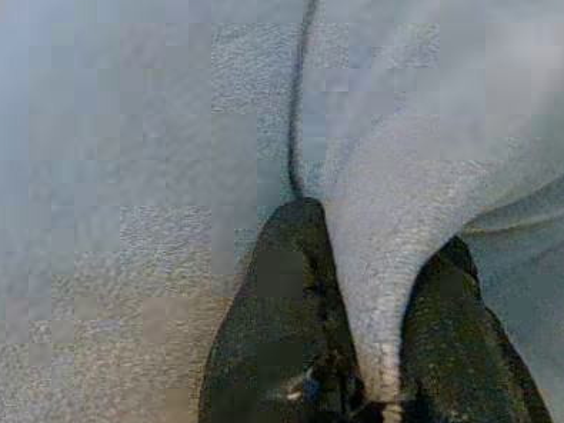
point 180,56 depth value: 10 cm
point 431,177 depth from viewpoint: 7 cm
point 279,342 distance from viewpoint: 6 cm
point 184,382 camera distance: 8 cm
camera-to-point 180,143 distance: 9 cm
